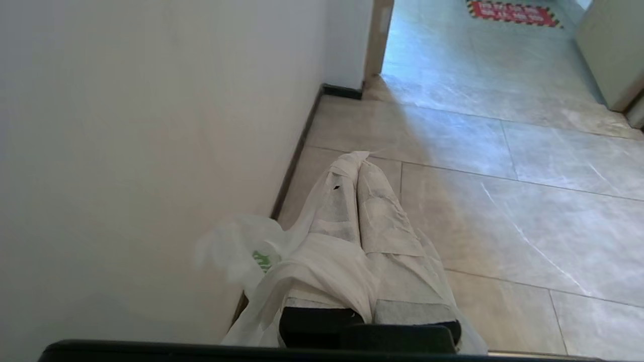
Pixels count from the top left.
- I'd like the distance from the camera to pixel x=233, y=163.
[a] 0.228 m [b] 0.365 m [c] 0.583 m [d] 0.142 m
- [c] 0.583 m
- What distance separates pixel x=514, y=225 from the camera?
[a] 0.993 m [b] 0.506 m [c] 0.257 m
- [a] 0.993 m
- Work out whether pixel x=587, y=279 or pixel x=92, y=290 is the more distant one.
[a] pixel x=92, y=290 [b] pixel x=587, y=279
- [b] pixel x=587, y=279
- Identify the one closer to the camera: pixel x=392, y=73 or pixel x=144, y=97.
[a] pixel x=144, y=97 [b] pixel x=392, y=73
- [a] pixel x=144, y=97
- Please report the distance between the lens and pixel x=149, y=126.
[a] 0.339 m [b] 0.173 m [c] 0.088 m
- [a] 0.339 m
